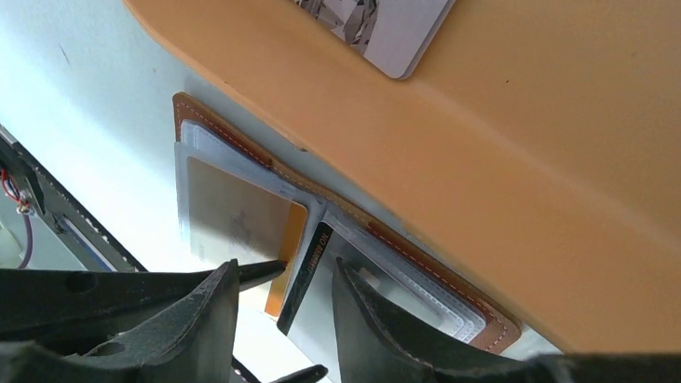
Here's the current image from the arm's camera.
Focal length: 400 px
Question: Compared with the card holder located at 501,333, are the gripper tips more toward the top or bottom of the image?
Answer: top

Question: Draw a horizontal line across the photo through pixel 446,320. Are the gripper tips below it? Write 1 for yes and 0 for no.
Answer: 0

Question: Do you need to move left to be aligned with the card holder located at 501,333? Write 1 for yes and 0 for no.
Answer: 0

